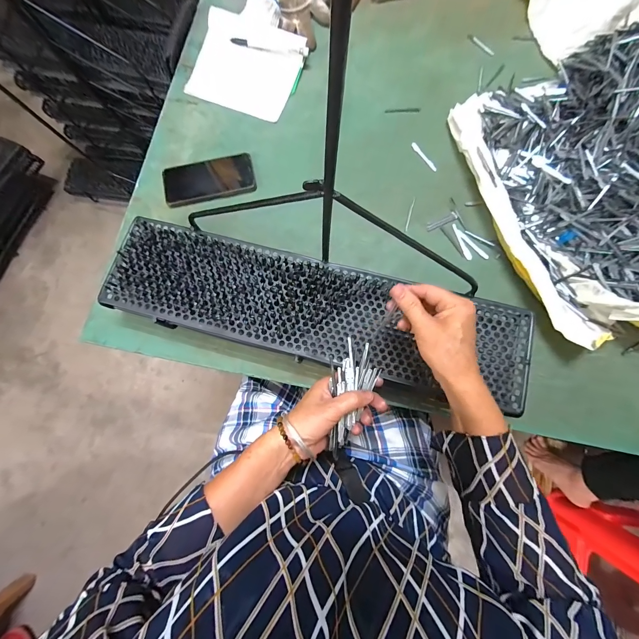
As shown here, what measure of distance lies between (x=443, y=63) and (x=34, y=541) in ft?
6.17

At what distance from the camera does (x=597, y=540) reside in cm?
80.2

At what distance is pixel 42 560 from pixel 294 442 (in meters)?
1.39

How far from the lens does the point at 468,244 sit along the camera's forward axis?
49.2 cm

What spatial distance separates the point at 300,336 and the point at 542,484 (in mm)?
1086

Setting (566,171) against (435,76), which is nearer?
(566,171)

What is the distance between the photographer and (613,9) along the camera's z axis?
20.66 inches

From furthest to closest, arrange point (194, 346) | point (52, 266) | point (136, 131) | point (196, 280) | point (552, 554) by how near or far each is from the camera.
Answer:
1. point (52, 266)
2. point (136, 131)
3. point (194, 346)
4. point (196, 280)
5. point (552, 554)

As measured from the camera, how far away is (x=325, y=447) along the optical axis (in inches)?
13.44

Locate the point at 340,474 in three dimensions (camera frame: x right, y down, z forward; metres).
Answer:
(0.029, 0.209, 0.384)

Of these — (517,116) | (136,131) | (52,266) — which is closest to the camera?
(517,116)

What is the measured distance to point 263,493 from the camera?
319mm

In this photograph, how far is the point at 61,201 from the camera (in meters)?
1.21

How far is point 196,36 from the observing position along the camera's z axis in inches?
23.28

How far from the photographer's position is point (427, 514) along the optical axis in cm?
41.7

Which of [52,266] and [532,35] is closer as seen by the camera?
[532,35]

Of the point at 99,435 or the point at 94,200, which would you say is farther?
the point at 94,200

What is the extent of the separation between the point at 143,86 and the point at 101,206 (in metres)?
0.57

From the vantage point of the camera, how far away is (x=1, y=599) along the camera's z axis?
0.94 meters

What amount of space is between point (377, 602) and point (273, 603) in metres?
0.08

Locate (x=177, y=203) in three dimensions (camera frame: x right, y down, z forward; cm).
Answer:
(-25.7, -21.0, 51.6)

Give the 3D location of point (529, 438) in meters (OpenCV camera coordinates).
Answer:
(0.725, 0.410, 0.985)

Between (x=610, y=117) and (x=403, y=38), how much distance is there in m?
0.40
